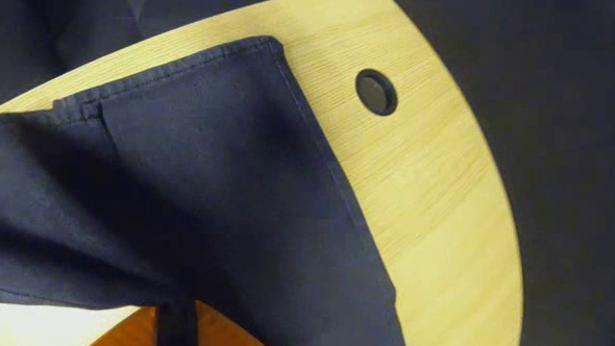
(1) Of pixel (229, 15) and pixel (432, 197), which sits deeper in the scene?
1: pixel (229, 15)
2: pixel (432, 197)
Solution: 2: pixel (432, 197)
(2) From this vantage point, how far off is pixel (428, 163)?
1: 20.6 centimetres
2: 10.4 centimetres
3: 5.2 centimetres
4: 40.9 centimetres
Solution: 4: 40.9 centimetres
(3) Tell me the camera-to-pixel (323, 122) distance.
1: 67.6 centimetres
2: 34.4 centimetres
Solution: 2: 34.4 centimetres
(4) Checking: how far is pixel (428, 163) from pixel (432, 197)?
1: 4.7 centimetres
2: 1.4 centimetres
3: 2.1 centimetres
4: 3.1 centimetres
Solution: 1: 4.7 centimetres
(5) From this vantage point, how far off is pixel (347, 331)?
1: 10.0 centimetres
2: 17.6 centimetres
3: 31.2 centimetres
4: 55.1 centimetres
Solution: 3: 31.2 centimetres
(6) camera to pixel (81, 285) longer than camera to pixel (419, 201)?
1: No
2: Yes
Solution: 1: No
